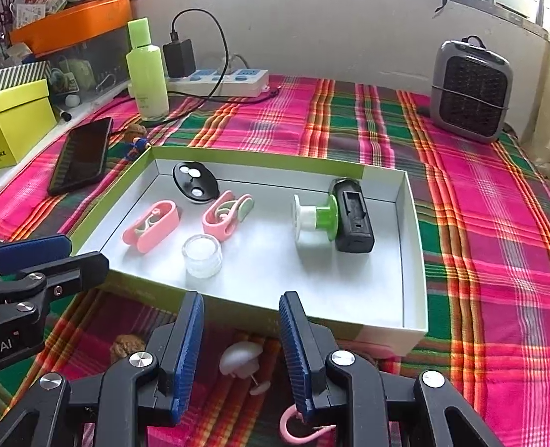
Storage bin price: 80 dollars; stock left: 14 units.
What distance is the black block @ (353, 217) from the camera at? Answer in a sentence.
The camera sees the black block @ (353, 217) at a depth of 22 centimetres.
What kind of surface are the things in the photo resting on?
They are on a table covered with a colourful plaid cloth.
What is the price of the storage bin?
The storage bin costs 80 dollars.
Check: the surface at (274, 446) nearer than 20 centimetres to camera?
yes
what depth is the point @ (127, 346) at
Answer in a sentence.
Along the camera's viewing axis, the point @ (127, 346) is 15 centimetres out.
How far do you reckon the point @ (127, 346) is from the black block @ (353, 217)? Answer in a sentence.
From the point @ (127, 346) to the black block @ (353, 217) it is 17 centimetres.
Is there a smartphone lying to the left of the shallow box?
Yes, a dark smartphone is lying to the left of the box.
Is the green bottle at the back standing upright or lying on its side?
Standing upright
